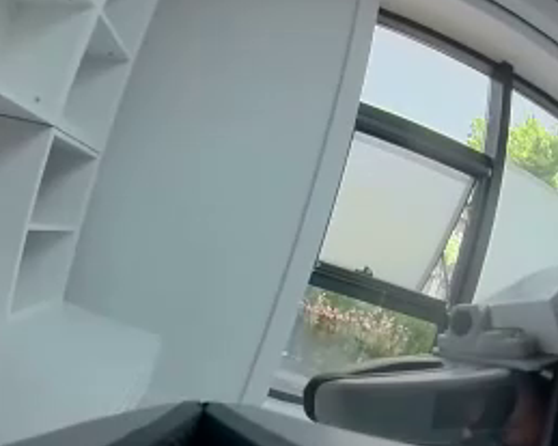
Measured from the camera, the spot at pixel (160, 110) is 125.9cm away.
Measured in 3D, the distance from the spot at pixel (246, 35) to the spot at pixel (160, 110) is 51.5cm.
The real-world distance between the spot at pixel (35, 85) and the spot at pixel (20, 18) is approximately 22.1cm.
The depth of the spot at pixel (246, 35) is 135.2cm.
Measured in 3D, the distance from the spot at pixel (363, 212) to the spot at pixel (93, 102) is 139.3cm.
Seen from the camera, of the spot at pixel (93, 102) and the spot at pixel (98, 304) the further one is the spot at pixel (98, 304).
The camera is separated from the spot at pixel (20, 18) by 60.0cm.
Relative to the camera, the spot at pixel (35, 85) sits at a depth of 60.8cm.
